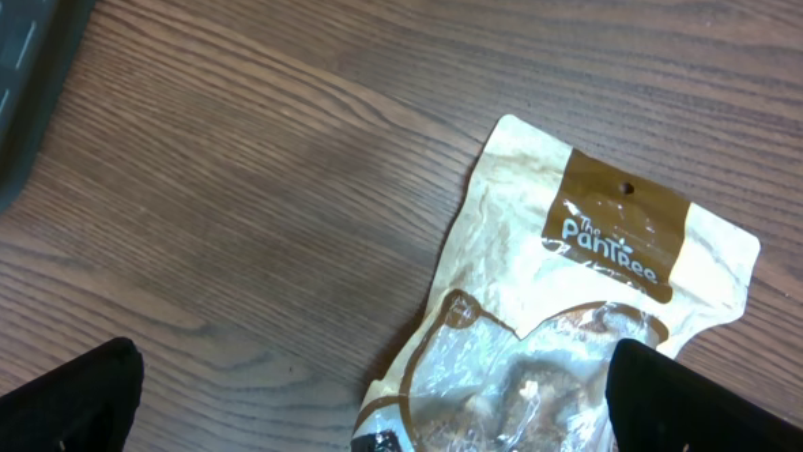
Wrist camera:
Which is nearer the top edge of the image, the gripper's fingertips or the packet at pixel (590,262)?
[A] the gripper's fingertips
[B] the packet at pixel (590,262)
B
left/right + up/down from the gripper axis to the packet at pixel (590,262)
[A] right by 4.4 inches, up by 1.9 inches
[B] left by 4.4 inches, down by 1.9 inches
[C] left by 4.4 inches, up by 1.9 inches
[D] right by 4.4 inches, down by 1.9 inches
D
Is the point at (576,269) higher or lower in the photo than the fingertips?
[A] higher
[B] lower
A
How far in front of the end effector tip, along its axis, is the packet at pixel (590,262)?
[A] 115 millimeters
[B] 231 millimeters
A
